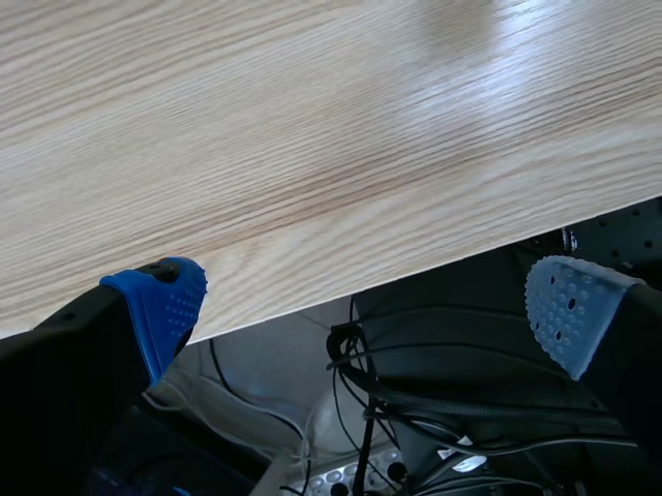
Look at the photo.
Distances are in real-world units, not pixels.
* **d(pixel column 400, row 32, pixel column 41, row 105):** 17 cm.
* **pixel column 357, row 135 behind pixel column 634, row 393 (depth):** 10 cm.
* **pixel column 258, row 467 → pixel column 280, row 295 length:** 74 cm.
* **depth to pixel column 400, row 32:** 17 cm.
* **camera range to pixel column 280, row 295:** 17 cm.
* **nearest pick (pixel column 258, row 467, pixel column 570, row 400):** Pixel column 570, row 400.
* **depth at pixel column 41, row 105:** 20 cm.
